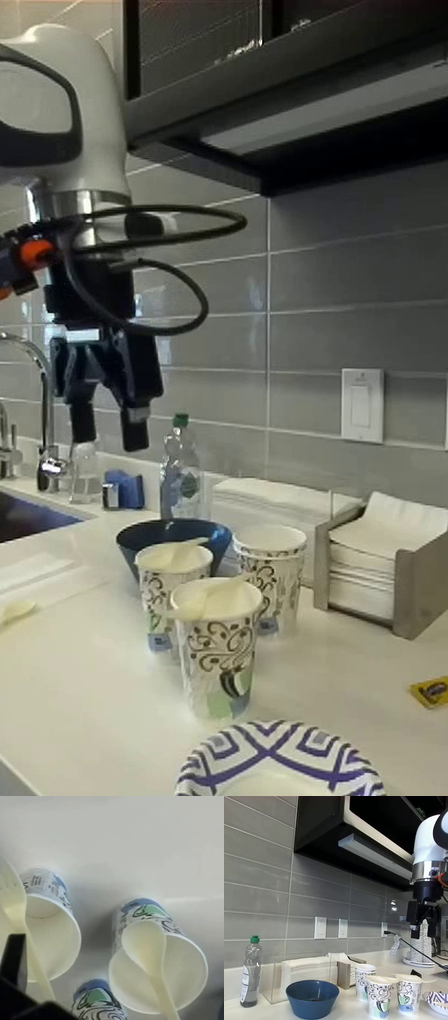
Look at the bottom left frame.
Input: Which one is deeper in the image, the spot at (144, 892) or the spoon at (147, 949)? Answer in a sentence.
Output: Of the spoon at (147, 949) and the spot at (144, 892), the more distant from the viewpoint is the spot at (144, 892).
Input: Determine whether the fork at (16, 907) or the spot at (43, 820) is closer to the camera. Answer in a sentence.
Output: Of the fork at (16, 907) and the spot at (43, 820), the camera is closer to the fork at (16, 907).
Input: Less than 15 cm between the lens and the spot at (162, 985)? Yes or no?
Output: no
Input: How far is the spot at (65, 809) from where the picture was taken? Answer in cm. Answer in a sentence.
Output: The scene depth at the spot at (65, 809) is 39.2 cm.
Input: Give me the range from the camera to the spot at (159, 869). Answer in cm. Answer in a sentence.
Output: The distance between the lens and the spot at (159, 869) is 42.8 cm.
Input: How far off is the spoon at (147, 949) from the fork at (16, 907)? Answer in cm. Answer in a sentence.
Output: Going straight from the fork at (16, 907) to the spoon at (147, 949) covers 11.3 cm.
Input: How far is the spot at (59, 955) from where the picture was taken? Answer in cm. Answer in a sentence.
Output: The spot at (59, 955) sits 35.6 cm from the camera.
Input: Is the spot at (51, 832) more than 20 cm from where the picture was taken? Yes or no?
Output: yes
